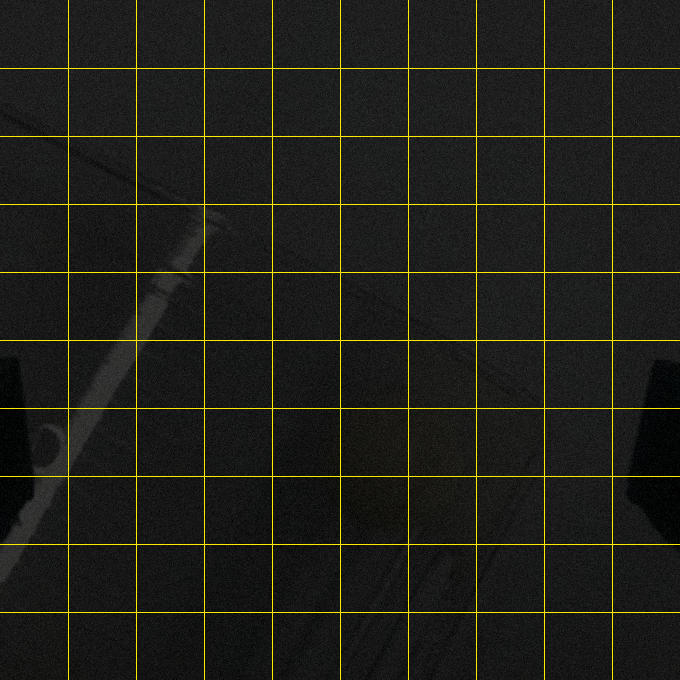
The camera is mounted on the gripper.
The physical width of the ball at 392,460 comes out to 3.8 cm.
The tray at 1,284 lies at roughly 23.1 cm from the camera.
